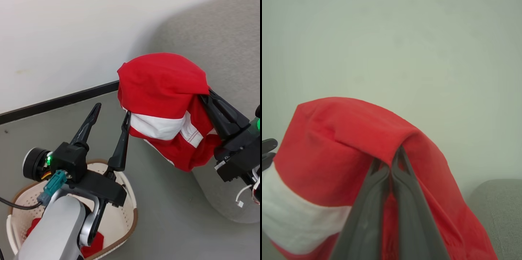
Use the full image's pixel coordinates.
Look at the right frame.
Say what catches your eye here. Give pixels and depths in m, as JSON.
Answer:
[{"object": "red cloth", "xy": [336, 144], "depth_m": 0.110}]

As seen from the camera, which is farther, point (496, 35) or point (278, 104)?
point (278, 104)

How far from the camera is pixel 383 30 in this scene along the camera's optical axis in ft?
1.691

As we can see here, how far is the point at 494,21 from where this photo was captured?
1.376 ft

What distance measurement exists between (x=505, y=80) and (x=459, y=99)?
0.399ft

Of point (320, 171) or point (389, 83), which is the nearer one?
point (320, 171)

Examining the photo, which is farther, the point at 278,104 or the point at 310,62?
the point at 278,104

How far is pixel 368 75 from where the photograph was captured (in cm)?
58.1

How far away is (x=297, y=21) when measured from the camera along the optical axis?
1.940 ft

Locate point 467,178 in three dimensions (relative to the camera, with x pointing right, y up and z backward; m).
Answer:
(0.256, -0.165, -0.582)

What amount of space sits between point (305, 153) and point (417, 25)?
19.05 inches

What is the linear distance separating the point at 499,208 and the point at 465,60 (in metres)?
0.376

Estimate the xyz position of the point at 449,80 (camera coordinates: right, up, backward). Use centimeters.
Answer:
(16.3, 13.8, -50.3)

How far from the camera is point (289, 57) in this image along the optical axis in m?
0.657

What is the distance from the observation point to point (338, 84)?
63.2 centimetres

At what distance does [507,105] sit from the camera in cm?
47.4

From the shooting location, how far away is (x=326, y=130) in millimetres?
119
